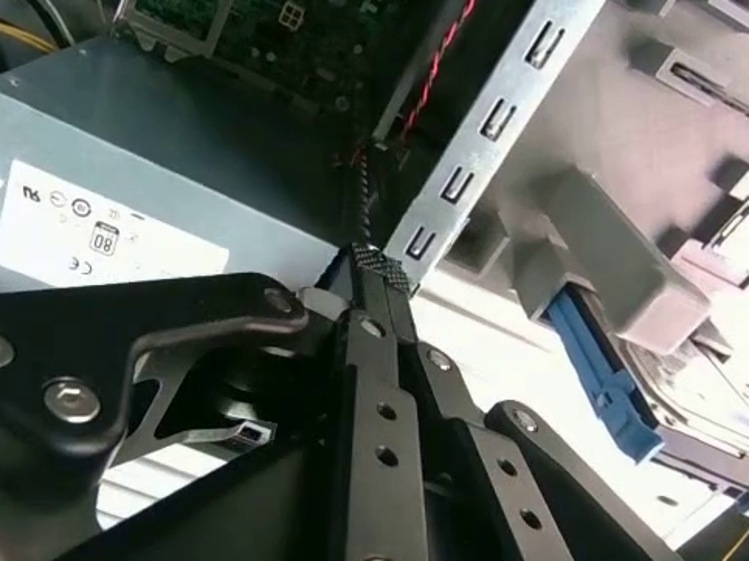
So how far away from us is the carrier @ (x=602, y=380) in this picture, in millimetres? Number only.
292
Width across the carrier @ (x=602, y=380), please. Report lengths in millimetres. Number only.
21
